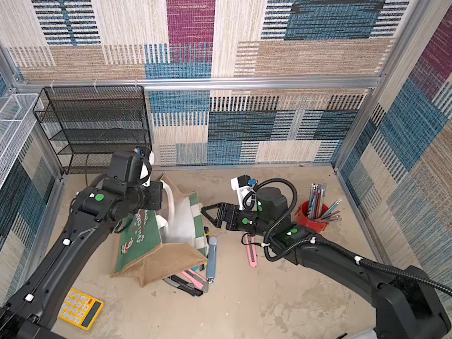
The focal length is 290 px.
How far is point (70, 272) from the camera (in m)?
0.46
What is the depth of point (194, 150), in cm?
121.1
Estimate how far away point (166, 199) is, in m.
0.85
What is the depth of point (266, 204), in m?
0.65
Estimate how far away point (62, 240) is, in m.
0.46
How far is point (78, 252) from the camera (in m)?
0.47
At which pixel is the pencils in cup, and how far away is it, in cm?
(316, 192), 94.8 cm
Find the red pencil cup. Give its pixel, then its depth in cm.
(302, 214), 93.5 cm
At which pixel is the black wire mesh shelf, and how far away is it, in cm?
(81, 131), 112.4 cm
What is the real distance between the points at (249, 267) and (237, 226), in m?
0.26
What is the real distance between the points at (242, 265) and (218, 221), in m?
0.29
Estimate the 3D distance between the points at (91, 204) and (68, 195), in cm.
71.1
